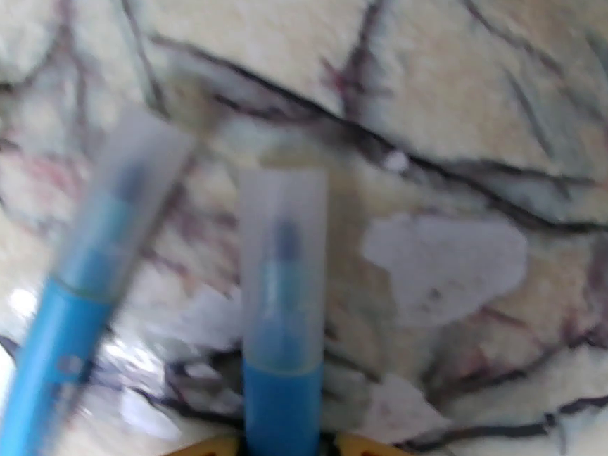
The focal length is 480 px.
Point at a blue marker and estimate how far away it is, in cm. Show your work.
Pixel: (280, 402)
Edges: (243, 353), (323, 353)
Apparent size = 323 - 243 = 80 px
Physical size ≈ 1.4 cm
Distance from the camera = focal length · physical size / apparent size = 480 · 1.4 / 80 = 8.4 cm
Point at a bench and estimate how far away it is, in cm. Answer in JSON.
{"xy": [448, 29], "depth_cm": 8.7}
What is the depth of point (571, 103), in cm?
8.8
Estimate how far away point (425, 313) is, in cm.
9.2
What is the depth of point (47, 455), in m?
0.09
